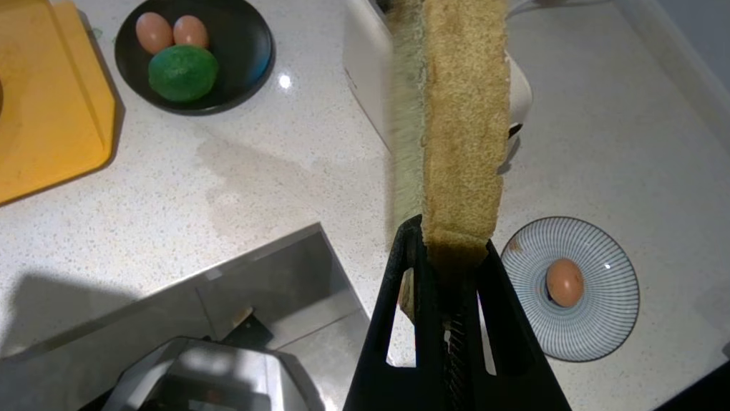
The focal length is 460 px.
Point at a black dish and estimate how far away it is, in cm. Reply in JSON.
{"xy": [242, 46], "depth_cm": 63.7}
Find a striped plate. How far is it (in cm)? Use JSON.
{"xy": [582, 331], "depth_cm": 57.0}
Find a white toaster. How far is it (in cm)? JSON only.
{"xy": [366, 34], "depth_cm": 49.3}
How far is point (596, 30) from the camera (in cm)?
72.5
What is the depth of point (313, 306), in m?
1.419
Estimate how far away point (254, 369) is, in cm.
111.8
